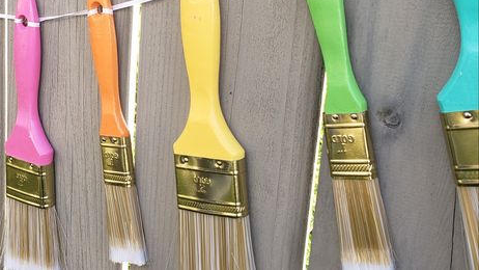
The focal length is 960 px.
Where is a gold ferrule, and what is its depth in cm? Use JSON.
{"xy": [212, 186], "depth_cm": 59.2}
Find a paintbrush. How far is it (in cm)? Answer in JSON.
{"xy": [114, 135], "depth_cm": 64.3}
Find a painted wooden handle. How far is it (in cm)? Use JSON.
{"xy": [202, 64], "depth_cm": 58.6}
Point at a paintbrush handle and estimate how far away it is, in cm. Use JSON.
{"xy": [327, 8], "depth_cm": 53.6}
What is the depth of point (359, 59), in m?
0.547
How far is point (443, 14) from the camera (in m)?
0.518
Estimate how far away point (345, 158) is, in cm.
54.3
